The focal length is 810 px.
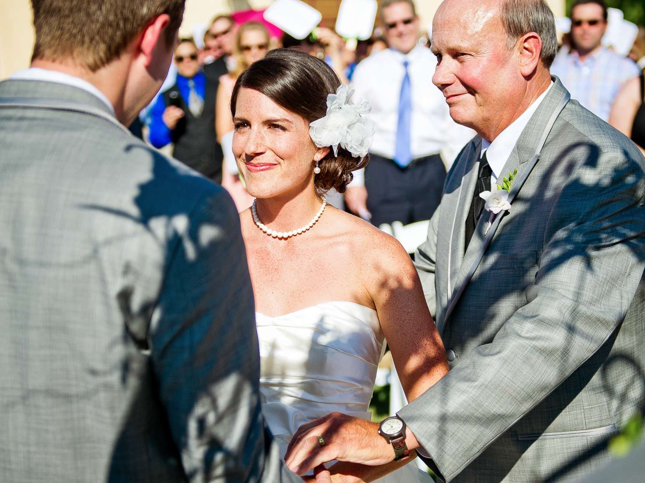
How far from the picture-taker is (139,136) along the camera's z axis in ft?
28.2

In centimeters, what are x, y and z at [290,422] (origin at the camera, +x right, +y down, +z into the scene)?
(-11, 64, 288)

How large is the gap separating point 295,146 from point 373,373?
0.94 meters

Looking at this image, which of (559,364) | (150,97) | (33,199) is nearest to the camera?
(33,199)

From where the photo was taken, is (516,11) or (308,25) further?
(308,25)

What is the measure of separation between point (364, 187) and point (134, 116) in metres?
5.54

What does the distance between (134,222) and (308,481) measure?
1.16 m

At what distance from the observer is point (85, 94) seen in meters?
1.61

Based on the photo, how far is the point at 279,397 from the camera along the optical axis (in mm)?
3003

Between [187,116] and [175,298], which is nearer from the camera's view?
[175,298]

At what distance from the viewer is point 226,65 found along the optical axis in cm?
811

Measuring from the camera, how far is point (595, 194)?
2520mm

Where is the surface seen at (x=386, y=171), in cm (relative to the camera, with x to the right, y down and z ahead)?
(58, -63, 734)

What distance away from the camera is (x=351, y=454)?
2.35m

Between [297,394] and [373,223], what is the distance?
4.55 meters

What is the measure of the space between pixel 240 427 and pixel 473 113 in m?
1.80

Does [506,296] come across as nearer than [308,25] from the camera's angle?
Yes

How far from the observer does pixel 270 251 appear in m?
3.25

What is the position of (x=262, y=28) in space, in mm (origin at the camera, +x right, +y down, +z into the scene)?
(-538, -1910, 7277)

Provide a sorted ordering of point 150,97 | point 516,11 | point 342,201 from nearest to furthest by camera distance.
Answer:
point 150,97
point 516,11
point 342,201

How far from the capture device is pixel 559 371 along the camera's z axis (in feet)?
7.76

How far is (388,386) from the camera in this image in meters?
6.15

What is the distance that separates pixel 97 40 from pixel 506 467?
1.91m
